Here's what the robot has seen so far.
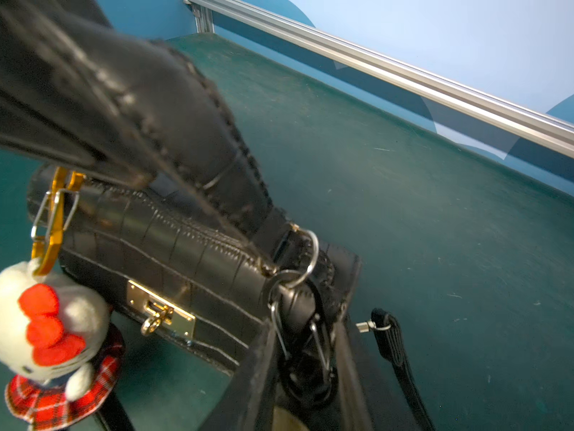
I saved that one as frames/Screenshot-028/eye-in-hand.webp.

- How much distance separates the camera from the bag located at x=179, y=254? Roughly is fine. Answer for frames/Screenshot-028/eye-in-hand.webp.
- 128 mm.
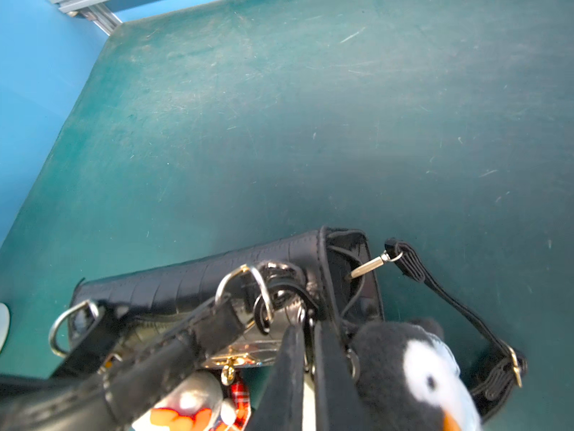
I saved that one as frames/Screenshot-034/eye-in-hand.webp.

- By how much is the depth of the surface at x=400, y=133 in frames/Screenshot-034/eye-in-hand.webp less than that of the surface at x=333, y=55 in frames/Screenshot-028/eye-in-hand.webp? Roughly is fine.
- 230 mm.
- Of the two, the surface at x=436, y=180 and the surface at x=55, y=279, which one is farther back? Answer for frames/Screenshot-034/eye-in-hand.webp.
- The surface at x=55, y=279.
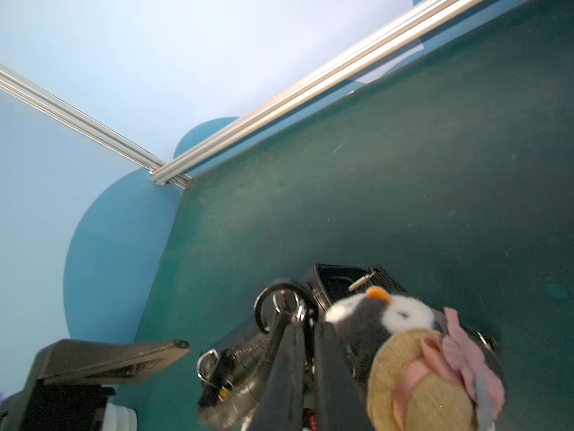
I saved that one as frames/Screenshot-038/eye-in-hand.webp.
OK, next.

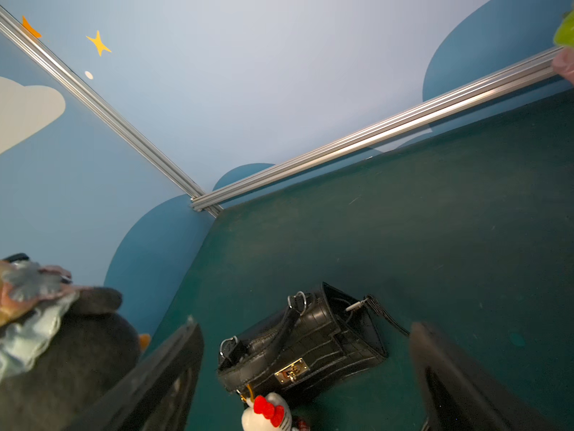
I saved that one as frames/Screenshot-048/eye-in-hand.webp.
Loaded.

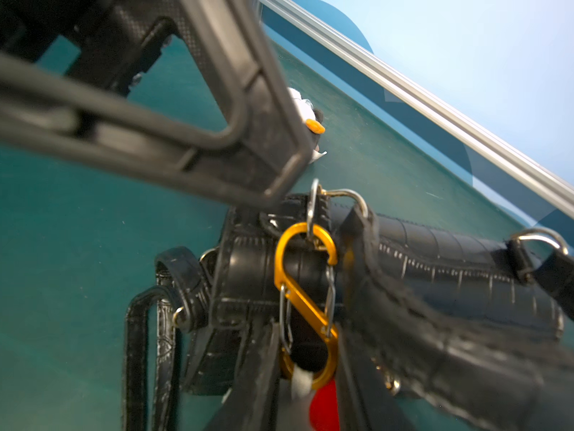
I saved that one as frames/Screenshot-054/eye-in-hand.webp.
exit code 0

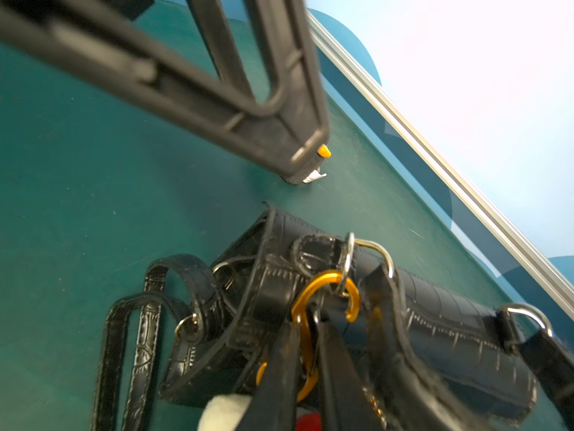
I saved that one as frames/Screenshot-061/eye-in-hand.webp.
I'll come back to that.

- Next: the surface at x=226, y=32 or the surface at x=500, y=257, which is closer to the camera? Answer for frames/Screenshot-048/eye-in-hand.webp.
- The surface at x=500, y=257.
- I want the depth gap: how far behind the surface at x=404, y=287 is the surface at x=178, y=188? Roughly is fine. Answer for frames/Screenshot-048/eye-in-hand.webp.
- 530 mm.
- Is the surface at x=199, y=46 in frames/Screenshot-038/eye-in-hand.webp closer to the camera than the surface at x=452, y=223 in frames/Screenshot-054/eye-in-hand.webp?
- No.
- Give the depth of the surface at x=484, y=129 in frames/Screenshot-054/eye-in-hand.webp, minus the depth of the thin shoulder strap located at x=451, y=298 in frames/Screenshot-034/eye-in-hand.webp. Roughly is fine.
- 238 mm.
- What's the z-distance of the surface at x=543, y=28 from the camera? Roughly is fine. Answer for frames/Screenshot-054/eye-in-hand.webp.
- 337 mm.
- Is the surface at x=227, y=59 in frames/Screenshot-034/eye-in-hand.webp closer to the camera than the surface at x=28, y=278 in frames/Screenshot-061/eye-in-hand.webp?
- No.
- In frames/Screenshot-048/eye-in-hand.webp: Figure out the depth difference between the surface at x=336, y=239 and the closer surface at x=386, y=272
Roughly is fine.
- 114 mm.
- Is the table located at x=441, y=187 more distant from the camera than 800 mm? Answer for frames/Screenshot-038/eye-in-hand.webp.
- No.
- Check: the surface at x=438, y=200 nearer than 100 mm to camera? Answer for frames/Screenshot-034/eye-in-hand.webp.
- No.
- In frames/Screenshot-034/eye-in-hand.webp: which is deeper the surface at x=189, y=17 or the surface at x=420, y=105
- The surface at x=189, y=17.
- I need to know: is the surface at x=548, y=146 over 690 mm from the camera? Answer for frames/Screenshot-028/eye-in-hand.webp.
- No.
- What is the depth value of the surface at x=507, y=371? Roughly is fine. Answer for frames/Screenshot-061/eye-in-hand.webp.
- 128 mm.
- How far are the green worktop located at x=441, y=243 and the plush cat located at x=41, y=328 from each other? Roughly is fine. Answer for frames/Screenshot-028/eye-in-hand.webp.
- 361 mm.
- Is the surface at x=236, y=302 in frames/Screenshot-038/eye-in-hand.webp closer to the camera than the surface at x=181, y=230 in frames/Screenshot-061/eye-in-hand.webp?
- No.
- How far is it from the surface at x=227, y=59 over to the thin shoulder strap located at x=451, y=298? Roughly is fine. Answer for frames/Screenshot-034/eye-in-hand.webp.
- 431 mm.
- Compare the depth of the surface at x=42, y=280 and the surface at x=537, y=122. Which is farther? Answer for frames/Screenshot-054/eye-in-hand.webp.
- The surface at x=537, y=122.
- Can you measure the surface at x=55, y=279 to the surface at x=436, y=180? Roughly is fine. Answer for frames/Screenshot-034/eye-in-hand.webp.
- 539 mm.
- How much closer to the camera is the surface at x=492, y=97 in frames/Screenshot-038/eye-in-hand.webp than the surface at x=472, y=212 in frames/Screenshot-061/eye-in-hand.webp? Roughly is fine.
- 147 mm.
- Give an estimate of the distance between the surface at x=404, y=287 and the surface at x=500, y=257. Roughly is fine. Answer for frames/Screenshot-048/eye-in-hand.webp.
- 132 mm.
